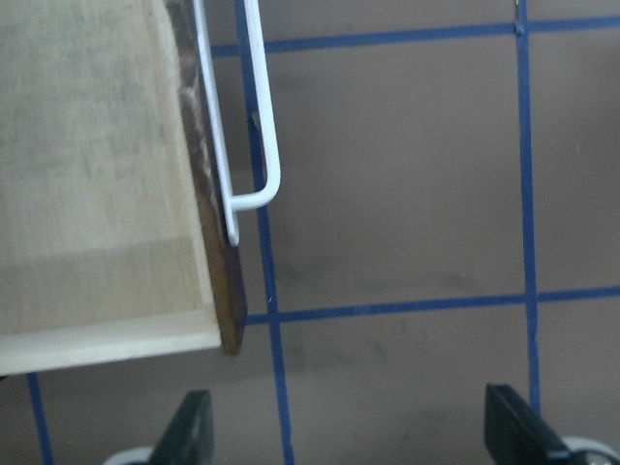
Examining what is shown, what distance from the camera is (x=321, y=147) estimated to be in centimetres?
39.9

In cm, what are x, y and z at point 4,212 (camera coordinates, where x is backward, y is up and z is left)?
(-26.8, 1.0, 18.7)

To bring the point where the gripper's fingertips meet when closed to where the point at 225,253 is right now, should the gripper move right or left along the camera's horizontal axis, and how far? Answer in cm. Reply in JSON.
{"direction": "left", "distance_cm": 5.8}

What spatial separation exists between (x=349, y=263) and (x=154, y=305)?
186mm

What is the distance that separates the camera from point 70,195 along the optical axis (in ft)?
0.883

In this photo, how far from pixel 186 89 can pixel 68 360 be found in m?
0.165

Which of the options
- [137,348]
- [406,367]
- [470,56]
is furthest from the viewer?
[406,367]

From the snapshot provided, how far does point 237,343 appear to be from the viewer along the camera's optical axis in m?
0.239

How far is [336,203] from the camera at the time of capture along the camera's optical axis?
40.4cm

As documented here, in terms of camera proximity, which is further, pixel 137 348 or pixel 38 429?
pixel 38 429

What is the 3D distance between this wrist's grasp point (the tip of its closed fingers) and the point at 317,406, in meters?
0.289

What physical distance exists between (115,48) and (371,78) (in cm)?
21.2

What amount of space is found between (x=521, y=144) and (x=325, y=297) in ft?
0.733

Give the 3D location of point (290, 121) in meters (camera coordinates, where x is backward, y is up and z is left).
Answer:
(-0.396, 0.096, 0.023)

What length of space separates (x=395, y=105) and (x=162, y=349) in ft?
0.904

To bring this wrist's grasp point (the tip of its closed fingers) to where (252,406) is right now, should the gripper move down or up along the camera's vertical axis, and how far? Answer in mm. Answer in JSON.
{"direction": "down", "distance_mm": 109}

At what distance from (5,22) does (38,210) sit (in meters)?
0.109

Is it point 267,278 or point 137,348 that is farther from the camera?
point 267,278

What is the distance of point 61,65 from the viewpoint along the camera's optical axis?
0.854 ft

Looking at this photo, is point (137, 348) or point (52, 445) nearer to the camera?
point (137, 348)

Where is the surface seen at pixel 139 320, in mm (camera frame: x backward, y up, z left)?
(-279, -57, 110)

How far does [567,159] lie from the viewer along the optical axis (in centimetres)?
39.9

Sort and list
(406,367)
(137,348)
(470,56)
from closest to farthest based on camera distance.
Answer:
(137,348) → (470,56) → (406,367)

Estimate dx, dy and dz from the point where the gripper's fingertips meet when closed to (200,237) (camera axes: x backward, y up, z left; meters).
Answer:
(-0.084, 0.056, 0.074)

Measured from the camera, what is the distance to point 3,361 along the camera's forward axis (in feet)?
0.828

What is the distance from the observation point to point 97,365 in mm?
423

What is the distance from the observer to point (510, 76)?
0.391 m
